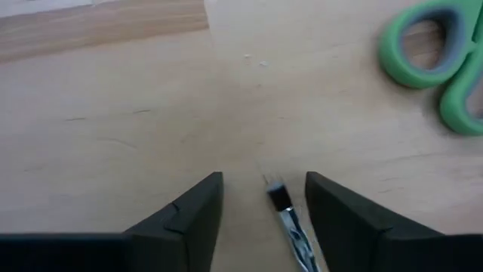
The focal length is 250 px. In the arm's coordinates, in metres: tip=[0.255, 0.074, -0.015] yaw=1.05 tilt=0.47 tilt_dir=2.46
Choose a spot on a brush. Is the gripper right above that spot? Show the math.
Brush: at (288, 219)
Going straight down, the gripper lands at: (265, 180)
Error right in the image ≈ 0.010 m
Error up in the image ≈ -0.017 m
Image right, in the arm's axes = (cos(yaw), sin(yaw)) = (cos(1.05), sin(1.05)) = (0.498, 0.867)
Image up, in the arm's axes = (-sin(yaw), cos(yaw)) = (-0.867, 0.498)
Move = error right · image right + error up · image up = 0.010 · (0.498, 0.867) + (-0.017) · (-0.867, 0.498) = (0.020, 0.000) m
Target = tip + move = (0.255, 0.074) + (0.020, 0.000) = (0.275, 0.074) m
Length of the move = √(0.020² + 0.000²) = 0.02000 m
Lined up (within 0.02 m)? 0.02000 ≥ 0.02, so no
